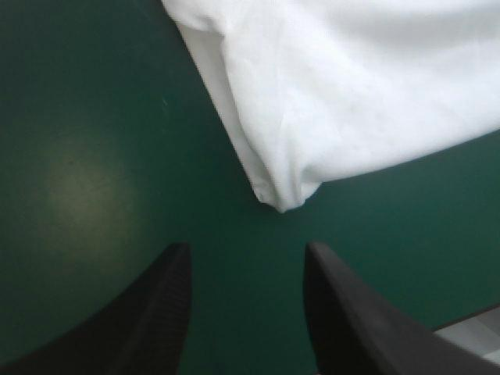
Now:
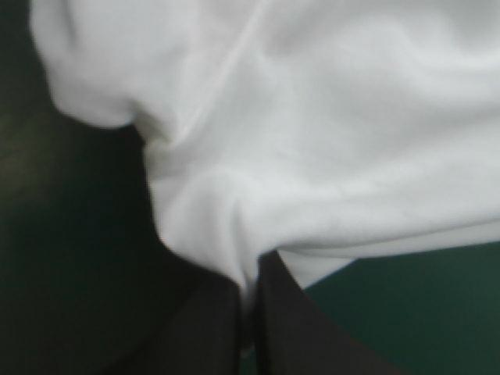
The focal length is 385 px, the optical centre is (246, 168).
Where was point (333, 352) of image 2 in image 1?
on the gripper
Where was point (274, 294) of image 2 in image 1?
on the gripper
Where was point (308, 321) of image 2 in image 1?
on the gripper
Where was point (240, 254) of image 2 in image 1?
moved
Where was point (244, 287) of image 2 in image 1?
on the gripper
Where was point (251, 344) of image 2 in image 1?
on the gripper
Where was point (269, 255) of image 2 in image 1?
on the gripper
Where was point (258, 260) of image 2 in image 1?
on the gripper
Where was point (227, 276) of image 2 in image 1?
on the gripper
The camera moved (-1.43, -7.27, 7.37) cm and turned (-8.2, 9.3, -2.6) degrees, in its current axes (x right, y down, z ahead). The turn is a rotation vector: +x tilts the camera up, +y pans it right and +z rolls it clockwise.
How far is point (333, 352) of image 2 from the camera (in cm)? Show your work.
Same point in image 1: it moves with the camera, so can't triangulate
Estimated depth ≈ 6.4 cm
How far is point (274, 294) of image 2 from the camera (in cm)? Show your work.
Same point in image 1: it moves with the camera, so can't triangulate
Estimated depth ≈ 8.6 cm
